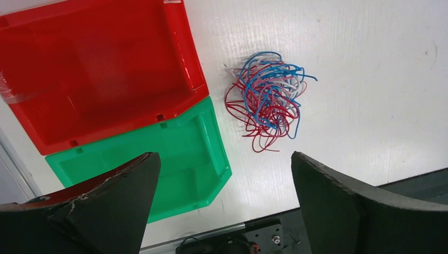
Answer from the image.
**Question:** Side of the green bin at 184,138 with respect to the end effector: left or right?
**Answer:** The answer is left.

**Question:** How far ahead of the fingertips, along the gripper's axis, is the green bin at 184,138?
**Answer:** 11.6 centimetres more.

